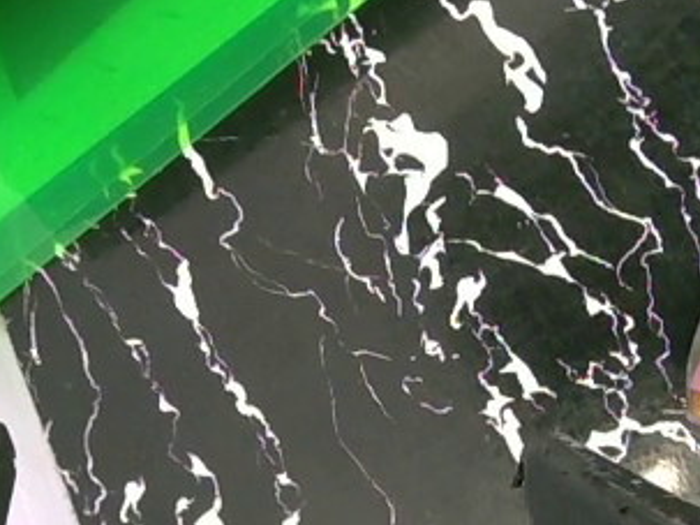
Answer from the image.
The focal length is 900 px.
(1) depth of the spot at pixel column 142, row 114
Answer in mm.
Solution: 436
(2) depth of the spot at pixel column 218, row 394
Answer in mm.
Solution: 405
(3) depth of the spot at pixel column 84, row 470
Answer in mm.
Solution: 436
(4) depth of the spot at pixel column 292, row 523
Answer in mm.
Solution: 381
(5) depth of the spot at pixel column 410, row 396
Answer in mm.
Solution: 363
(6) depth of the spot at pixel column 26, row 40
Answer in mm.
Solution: 473
